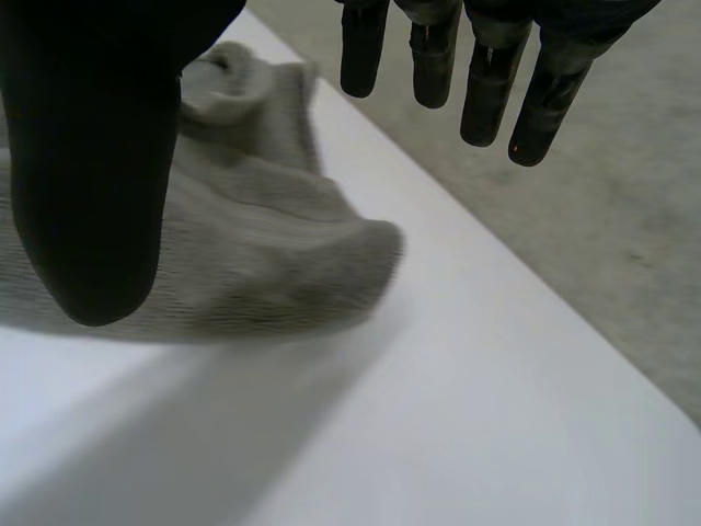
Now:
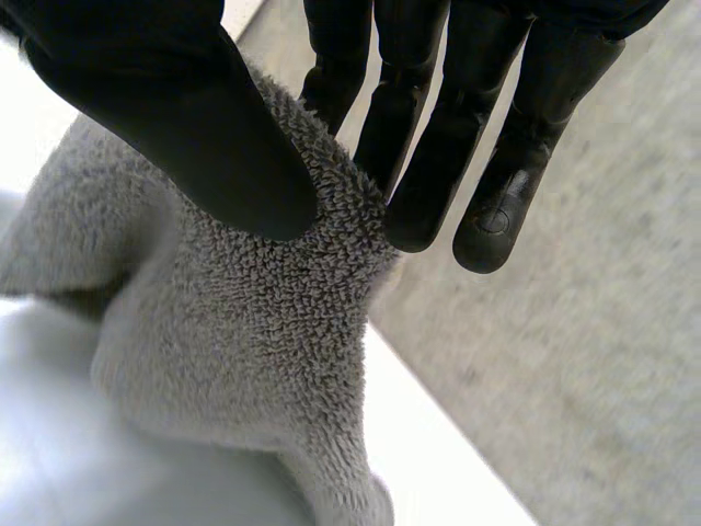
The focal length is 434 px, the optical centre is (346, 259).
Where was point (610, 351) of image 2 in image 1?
[666, 118]
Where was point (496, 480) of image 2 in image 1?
[534, 277]
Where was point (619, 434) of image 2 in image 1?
[670, 211]
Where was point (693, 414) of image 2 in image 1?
out of view
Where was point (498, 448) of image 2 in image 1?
[536, 246]
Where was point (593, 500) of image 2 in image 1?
[636, 282]
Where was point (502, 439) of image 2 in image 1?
[540, 237]
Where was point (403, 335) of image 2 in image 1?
[428, 145]
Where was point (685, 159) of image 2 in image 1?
out of view
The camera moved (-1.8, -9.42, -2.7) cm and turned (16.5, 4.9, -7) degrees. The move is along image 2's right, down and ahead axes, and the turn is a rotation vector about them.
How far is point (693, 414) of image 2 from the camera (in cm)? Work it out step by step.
Match in image 1: out of view, so can't triangulate
Depth by eye ≈ 54.9 cm
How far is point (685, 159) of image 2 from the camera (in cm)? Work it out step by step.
Match in image 1: out of view, so can't triangulate
Depth by eye ≈ 55.3 cm
